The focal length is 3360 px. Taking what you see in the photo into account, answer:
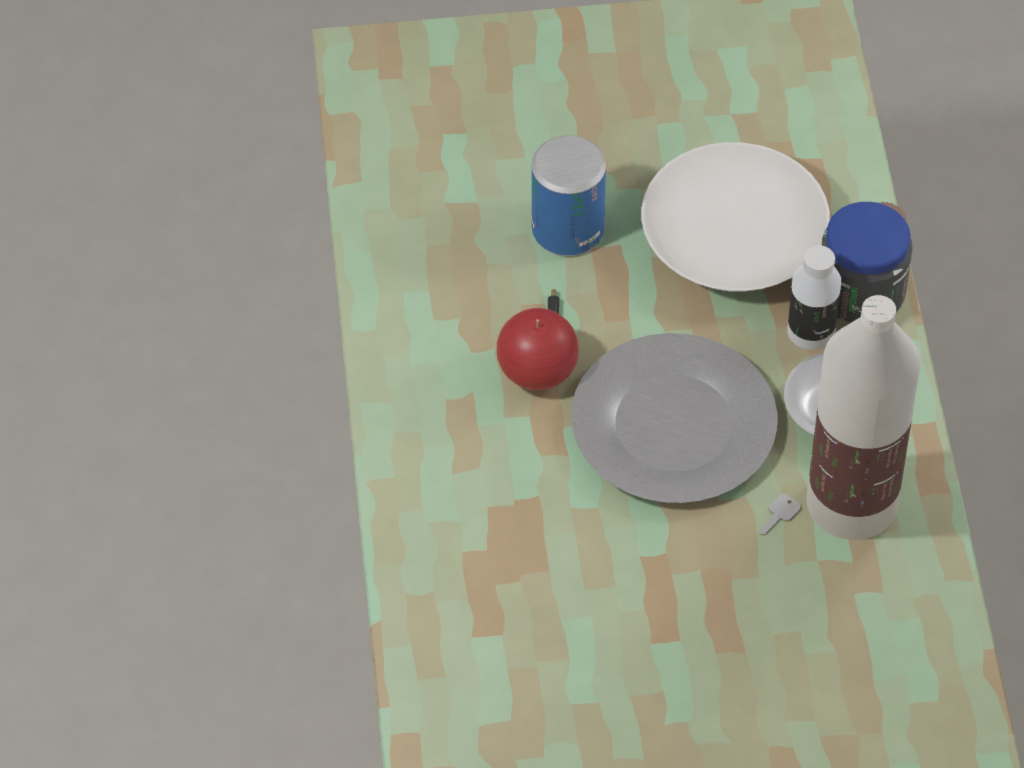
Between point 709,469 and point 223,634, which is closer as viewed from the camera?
point 709,469

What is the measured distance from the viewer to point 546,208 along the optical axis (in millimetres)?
3347

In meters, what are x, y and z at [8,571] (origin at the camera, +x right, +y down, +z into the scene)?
(-0.624, 0.232, 4.159)

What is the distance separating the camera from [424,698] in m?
3.107

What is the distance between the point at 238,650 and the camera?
4091 mm

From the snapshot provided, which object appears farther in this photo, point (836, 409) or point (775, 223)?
point (775, 223)

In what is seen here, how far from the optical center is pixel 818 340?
3322 millimetres

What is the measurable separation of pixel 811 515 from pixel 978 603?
0.595 feet

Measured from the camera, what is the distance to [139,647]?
4.095m

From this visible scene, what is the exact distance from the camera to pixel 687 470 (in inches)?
127.83

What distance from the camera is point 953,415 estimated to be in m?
4.285

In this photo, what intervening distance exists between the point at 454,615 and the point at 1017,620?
1166 millimetres

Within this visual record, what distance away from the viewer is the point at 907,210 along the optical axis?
4.477m

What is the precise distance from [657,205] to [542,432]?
289 millimetres

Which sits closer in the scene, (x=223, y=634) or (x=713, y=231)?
(x=713, y=231)

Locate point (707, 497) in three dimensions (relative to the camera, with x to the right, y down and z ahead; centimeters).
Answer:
(18.7, 10.9, 321.6)

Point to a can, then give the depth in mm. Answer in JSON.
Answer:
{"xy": [568, 195], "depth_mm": 3318}

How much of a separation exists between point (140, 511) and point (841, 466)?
1.344m
